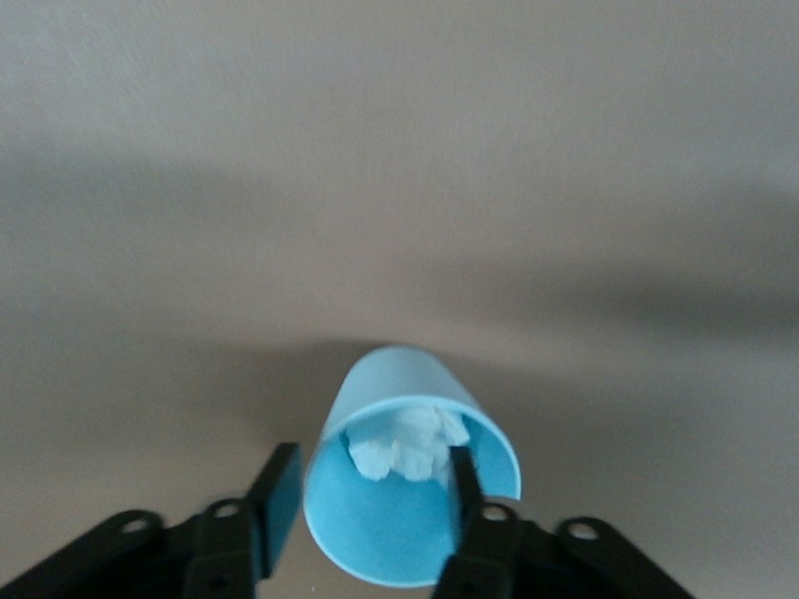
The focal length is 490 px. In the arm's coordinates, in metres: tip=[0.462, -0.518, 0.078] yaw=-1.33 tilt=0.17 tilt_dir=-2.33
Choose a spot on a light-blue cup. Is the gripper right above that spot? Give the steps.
Light-blue cup: at (383, 530)
Going straight down, the gripper lands at: (370, 441)
Error right in the picture ≈ 0.004 m
Error up in the picture ≈ -0.030 m
Picture right, in the arm's axes = (cos(yaw), sin(yaw)) = (cos(-1.33), sin(-1.33)) = (0.238, -0.971)
Picture up, in the arm's axes = (-sin(yaw), cos(yaw)) = (0.971, 0.238)
Move = error right × picture right + error up × picture up = 0.004 × (0.238, -0.971) + (-0.030) × (0.971, 0.238) = (-0.028, -0.011) m
Target = tip + move = (0.462, -0.518) + (-0.028, -0.011) = (0.434, -0.529) m
Length of the move = √((-0.028)² + (-0.011)²) = 0.030 m
Lined up (within 0.02 m)? 0.030 ≥ 0.02, so no
